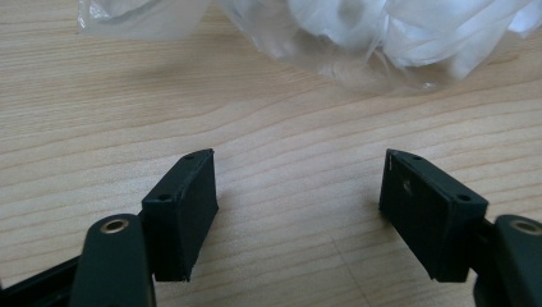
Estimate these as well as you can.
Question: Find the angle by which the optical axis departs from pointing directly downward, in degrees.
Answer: 30°

